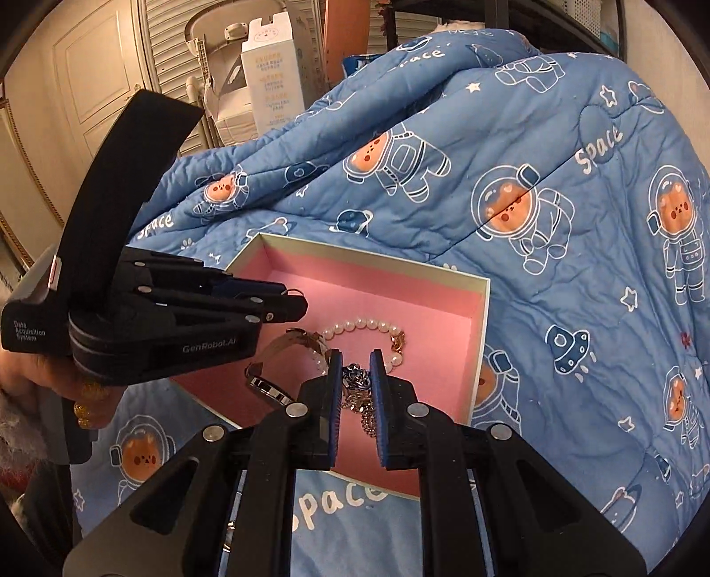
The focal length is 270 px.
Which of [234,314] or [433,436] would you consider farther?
[234,314]

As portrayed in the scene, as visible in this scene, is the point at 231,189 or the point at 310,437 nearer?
the point at 310,437

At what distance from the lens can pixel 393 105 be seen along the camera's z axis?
26.1 centimetres

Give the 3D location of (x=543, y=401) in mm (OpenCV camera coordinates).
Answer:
(142, 86, 155)

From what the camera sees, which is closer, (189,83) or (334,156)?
(334,156)

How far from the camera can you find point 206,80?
824mm

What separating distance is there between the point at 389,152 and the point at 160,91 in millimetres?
1465

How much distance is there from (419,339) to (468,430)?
0.441ft

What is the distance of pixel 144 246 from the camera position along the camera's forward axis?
28.6cm

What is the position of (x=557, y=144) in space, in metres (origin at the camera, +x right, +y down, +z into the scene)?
(0.175, -0.122, 0.162)

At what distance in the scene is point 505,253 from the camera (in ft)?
0.717

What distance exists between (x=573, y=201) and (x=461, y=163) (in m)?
0.111

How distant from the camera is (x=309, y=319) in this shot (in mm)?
225

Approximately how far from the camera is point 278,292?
0.611ft

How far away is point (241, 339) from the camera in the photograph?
107 millimetres

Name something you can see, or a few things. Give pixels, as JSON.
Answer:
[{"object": "chain", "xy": [360, 395]}]

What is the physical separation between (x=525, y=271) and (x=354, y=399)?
0.604 feet

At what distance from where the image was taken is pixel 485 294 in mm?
171
